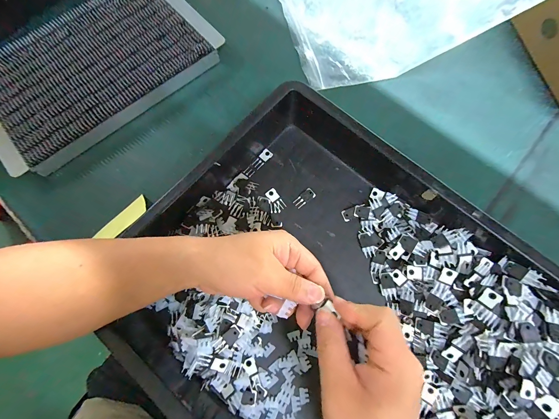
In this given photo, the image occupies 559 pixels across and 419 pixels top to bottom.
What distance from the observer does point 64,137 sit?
0.359m

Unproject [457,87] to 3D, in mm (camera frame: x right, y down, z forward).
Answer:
(306, -210, 425)

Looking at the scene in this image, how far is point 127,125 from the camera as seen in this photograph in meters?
0.398

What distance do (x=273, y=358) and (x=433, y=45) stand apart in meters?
0.552

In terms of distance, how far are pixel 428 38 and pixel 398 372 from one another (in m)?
0.514

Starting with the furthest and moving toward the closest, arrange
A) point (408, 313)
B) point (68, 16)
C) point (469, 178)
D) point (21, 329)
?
1. point (68, 16)
2. point (469, 178)
3. point (408, 313)
4. point (21, 329)

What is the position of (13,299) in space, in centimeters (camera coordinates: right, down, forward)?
(-20.4, 6.9, 18.9)

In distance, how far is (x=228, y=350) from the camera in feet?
0.946

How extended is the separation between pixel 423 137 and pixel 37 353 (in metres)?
0.707

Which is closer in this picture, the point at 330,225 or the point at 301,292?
the point at 301,292

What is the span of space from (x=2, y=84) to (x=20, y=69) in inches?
1.37

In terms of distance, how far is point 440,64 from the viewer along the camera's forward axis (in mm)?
435

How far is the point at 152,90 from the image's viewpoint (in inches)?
15.44

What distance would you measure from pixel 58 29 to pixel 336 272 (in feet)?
1.961

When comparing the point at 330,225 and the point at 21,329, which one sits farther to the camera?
the point at 330,225

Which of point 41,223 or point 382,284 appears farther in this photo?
point 41,223

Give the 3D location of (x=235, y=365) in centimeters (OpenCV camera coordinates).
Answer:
(-5.1, 18.0, 28.5)

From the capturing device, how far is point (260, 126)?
37.2cm

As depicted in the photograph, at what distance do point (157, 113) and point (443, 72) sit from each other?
494mm

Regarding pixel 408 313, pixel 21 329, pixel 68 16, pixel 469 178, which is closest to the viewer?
pixel 21 329

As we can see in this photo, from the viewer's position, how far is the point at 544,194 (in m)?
0.368

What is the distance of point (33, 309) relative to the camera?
192 millimetres

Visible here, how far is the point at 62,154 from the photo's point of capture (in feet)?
1.197
